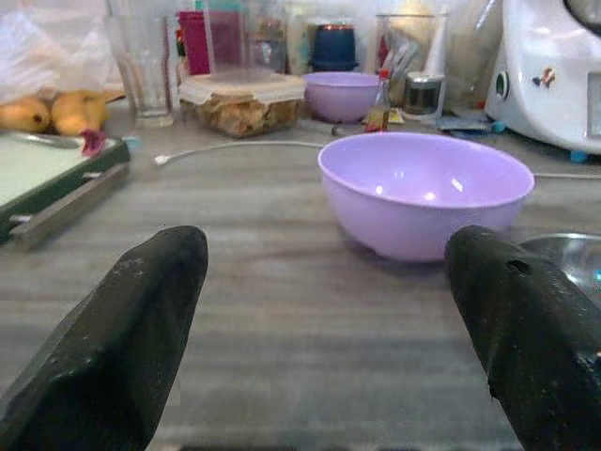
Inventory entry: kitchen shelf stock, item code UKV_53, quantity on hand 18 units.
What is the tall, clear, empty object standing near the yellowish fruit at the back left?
It is a drinking glass.
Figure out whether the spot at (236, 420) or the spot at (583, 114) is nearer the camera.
the spot at (236, 420)
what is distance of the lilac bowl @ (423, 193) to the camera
0.304m
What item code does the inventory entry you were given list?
The item code listed is UKV_53.
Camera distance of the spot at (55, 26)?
0.480m
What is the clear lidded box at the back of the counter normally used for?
Storing food
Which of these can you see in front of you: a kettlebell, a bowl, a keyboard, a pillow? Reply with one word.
Bowl
